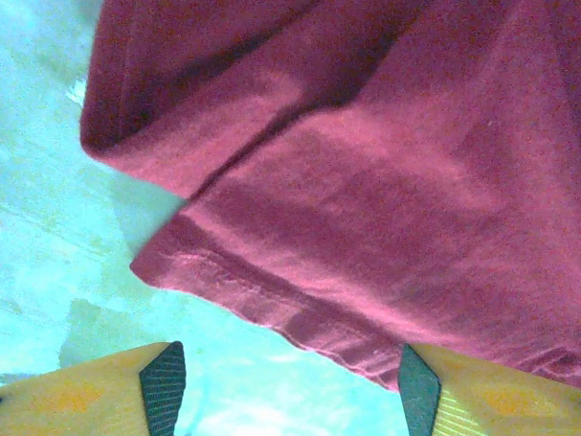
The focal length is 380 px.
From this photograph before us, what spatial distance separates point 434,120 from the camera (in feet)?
0.350

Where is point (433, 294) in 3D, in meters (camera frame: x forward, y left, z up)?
(0.167, -0.063, -0.034)

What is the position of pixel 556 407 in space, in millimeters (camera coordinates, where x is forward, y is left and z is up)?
(62, -44, -31)

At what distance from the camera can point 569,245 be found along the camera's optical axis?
0.152 meters

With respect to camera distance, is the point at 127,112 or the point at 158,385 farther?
the point at 127,112

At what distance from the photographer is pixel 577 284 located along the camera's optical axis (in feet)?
0.544

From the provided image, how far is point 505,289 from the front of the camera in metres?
0.169

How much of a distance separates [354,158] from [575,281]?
0.124 meters

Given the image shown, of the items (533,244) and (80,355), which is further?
(80,355)

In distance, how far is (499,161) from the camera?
125 millimetres

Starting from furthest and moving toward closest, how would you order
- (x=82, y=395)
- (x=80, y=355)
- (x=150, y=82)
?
(x=80, y=355) > (x=150, y=82) > (x=82, y=395)

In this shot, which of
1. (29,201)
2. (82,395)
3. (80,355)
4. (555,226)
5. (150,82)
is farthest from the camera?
(80,355)

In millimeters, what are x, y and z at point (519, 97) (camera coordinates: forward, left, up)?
(113, -69, 36)

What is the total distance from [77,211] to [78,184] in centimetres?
1.1

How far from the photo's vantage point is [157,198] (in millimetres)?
127

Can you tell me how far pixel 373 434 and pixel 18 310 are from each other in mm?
236

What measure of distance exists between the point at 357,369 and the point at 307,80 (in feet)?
0.530

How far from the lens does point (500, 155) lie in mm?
124

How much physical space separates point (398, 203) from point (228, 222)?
6.0cm

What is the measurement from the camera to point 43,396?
0.064m

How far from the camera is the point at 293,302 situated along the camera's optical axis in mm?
164

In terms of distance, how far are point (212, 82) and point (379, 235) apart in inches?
3.19

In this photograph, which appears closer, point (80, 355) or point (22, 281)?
point (22, 281)
